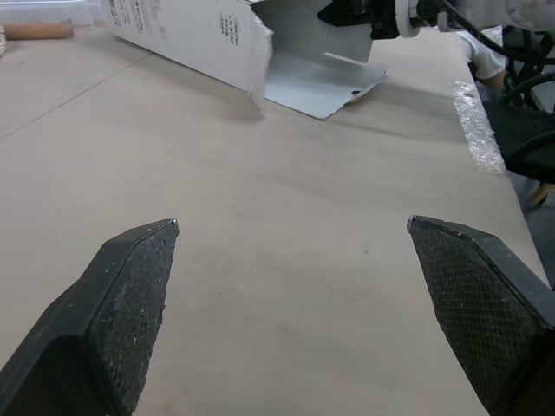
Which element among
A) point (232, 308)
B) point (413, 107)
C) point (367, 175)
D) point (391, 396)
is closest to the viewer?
point (391, 396)

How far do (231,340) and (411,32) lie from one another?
34.9 cm

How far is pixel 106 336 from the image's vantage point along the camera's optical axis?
0.058m

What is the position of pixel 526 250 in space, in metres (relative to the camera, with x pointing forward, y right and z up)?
(0.208, 0.154, -0.028)

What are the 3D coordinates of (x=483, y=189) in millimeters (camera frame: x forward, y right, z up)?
(256, 156, 13)

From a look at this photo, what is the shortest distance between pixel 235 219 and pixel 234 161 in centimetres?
6.4

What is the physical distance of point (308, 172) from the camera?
25.2 centimetres

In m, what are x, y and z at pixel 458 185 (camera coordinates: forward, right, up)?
(0.256, 0.137, 0.015)

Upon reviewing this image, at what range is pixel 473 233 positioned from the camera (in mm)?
77

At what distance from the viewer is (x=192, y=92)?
0.339 meters

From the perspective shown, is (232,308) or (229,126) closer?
(232,308)

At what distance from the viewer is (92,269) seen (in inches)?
2.60

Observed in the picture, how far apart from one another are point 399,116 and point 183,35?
0.778ft

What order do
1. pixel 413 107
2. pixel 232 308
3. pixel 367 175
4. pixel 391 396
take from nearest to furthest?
pixel 391 396 < pixel 232 308 < pixel 367 175 < pixel 413 107

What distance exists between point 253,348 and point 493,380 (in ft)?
0.324

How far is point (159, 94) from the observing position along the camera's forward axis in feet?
1.083

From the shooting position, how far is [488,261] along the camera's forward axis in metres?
0.068

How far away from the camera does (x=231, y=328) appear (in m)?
0.151

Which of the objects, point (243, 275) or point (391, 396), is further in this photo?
point (243, 275)

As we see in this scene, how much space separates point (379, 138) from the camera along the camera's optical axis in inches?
11.79

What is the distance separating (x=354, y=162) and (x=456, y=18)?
0.180 m

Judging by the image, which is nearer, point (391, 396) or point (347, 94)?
point (391, 396)
